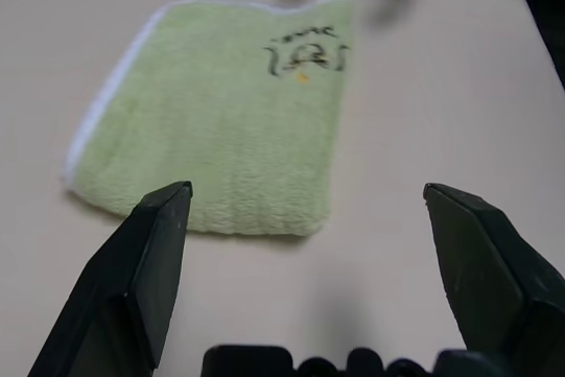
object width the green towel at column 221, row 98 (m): 0.143
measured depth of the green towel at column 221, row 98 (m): 0.247
